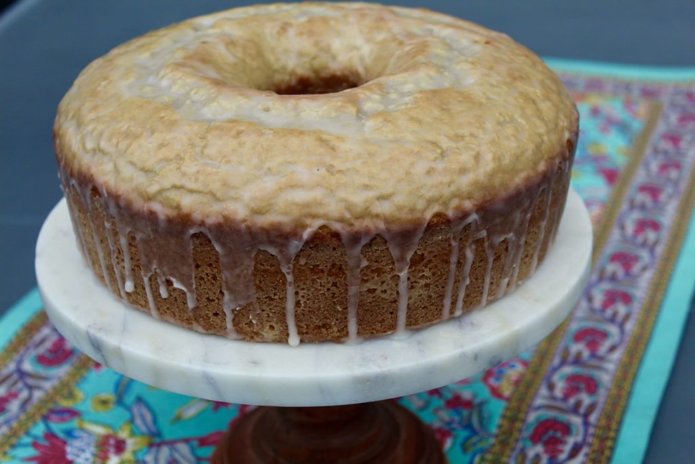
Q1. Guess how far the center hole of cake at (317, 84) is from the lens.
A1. 67.7 cm

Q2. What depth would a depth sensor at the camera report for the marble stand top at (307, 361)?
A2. 54.9 cm

